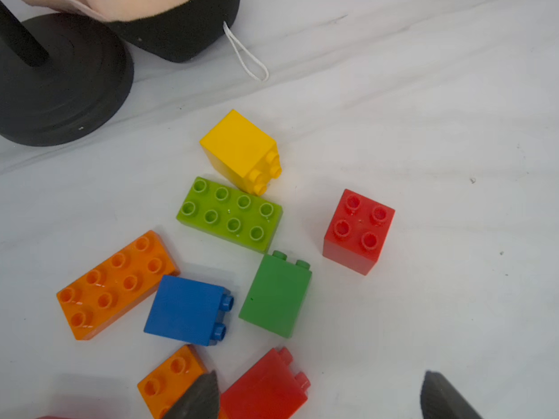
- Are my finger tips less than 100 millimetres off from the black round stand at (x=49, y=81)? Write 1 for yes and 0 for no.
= 0
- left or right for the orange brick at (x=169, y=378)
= left
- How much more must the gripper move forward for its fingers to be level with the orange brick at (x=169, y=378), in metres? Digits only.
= 0.050
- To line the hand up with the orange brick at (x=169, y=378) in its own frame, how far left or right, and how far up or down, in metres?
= 0.084 to the left, 0.060 down
